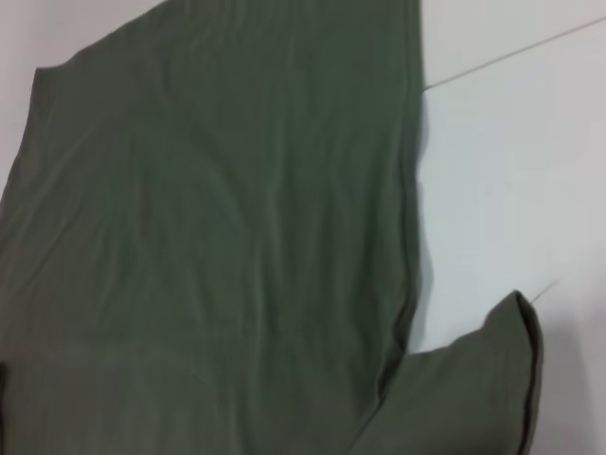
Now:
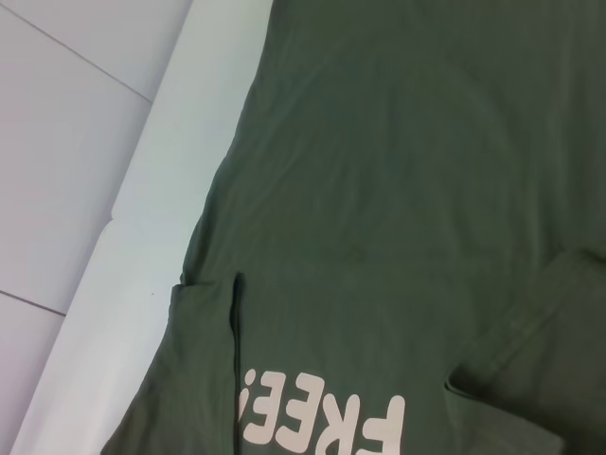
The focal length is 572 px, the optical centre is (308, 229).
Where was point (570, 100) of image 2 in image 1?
[284, 178]
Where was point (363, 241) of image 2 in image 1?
[122, 316]
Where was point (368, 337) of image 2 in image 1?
[126, 414]
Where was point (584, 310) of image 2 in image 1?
[295, 364]
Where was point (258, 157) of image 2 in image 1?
[22, 234]
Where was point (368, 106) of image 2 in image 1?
[127, 181]
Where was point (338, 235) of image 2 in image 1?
[99, 312]
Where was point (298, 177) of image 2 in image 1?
[62, 254]
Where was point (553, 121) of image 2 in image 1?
[272, 197]
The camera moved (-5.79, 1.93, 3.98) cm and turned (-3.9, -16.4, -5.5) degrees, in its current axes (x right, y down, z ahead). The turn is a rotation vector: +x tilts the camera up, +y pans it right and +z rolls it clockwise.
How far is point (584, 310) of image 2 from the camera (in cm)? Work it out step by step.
In image 1: (295, 364)
Lens distortion: small
Without the rotation = (295, 364) rotated by (3.9, 16.4, 5.5) degrees = (450, 333)
Disparity in x = 450 - 584 = -134 px
Pixels from centre = 450 - 308 = 142 px
Depth = (focal length × move right - pixels from centre × move ahead) / disparity = (572 × (-5.79) - 142 × 3.98) / (-134) = (-3311.88 - 565.16) / (-134) = -3877.04 / (-134) = 28.9 cm
